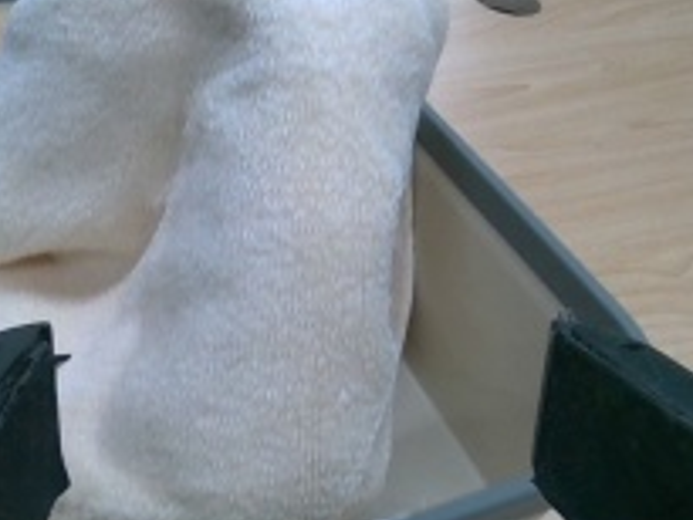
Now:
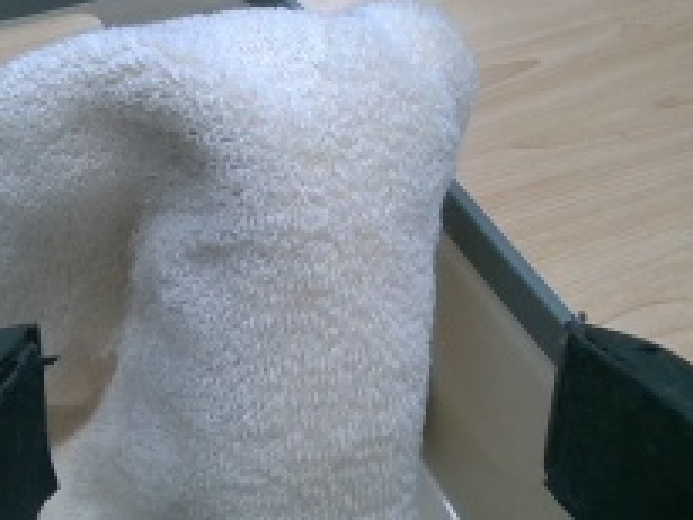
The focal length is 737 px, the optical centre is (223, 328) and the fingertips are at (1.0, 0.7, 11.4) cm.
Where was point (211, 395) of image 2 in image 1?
[241, 187]
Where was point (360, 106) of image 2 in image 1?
out of view
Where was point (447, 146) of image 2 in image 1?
[423, 47]
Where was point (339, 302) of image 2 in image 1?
[337, 122]
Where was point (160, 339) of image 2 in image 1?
[204, 158]
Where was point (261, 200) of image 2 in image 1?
[285, 47]
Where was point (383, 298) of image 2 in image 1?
[368, 125]
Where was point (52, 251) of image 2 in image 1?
[128, 101]
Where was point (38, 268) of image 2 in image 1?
[116, 115]
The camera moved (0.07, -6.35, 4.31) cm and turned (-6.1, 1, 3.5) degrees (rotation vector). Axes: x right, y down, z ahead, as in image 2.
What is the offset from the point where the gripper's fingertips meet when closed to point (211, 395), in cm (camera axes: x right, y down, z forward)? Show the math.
Same point in image 1: (241, 187)
Lens distortion: small
Without the rotation = (241, 187) rotated by (6.1, -1, -3.5) degrees = (217, 103)
Shift in y = 103 − 395 = -292 px
Pixels from centre = 103 − 328 = -225 px
Depth = (focal length × move down − pixels from centre × move ahead) / shift = (737 × (-6.35) − (-225) × 4.31) / (-292) = (-4679.95 − (-969.75)) / (-292) = -3710.2 / (-292) = 12.7 cm
Right of the camera = (x − centre x) × depth / focal length = (211 − 223) × 12.7 / 737 = -0.2 cm
Down from the camera = (y − centre y) × depth / focal length = (395 − 328) × 12.7 / 737 = 1.2 cm
From the fingertips = (right, down, depth) − fingertips = (-0.2, 1.2, 12.7) − (1.0, 0.7, 11.4) = (-1.2, 0.5, 1.3) cm
Would closing now pinch that exact spot? maybe
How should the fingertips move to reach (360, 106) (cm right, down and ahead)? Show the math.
Same point in image 1: out of view, so can't triangulate
Depth by eye ≈ 13.1 cm
Right of the camera = (x − centre x) × depth / focal length = (360 − 223) × 13.1 / 737 = 2.4 cm
Down from the camera = (y − centre y) × depth / focal length = (106 − 328) × 13.1 / 737 = -3.9 cm
From the fingertips = (right, down, depth) − fingertips = (2.4, -3.9, 13.1) − (1.0, 0.7, 11.4) = (1.4, -4.6, 1.7) cm
Would closing now pinch that exact spot? no
